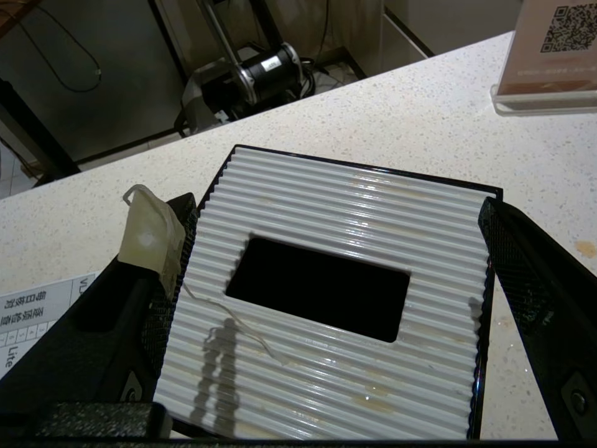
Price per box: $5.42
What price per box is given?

The price given is $5.42 per box.

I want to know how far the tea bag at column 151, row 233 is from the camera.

about 9.7 centimeters

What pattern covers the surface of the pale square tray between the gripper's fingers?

parallel ridges

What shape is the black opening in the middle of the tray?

The black opening is a rectangle with slightly rounded corners.

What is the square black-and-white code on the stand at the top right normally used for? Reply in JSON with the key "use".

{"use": "being scanned with a phone or camera to open a link or information"}

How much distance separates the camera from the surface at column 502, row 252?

about 11.3 centimeters

